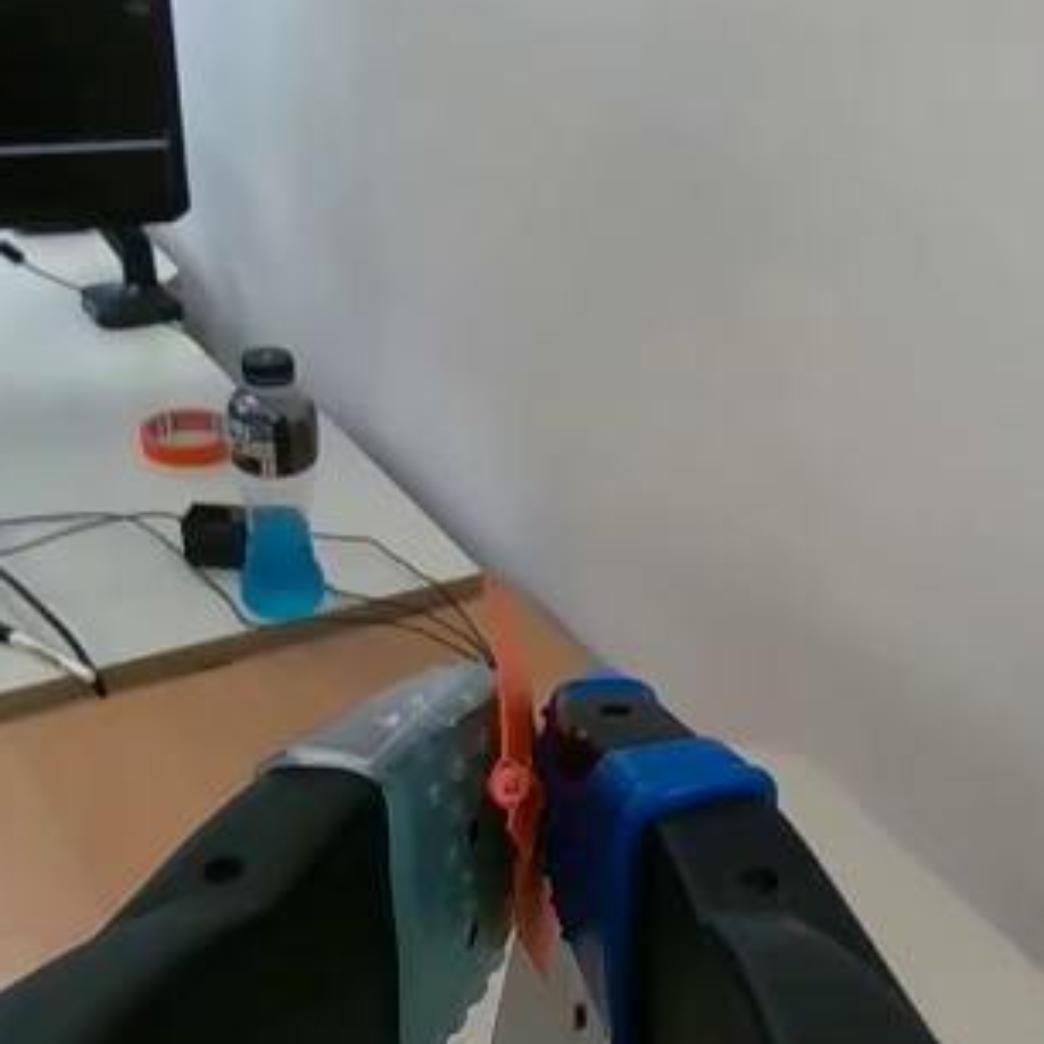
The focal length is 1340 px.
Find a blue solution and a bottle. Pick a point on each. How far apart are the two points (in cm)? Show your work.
Blue solution: pixel (281, 581), depth ≈ 111.2 cm
Bottle: pixel (274, 428), depth ≈ 101.3 cm
Gap across the image ≈ 11.1 cm
Depth gap = 111.2 - 101.3 = 9.9 cm
Straight-line distance = sqrt(gap across the image^2 + depth gap^2) = sqrt(11.1^2 + 9.9^2) = 14.9 cm
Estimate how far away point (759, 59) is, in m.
0.778
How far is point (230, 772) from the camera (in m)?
0.971
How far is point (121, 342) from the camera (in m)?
1.516
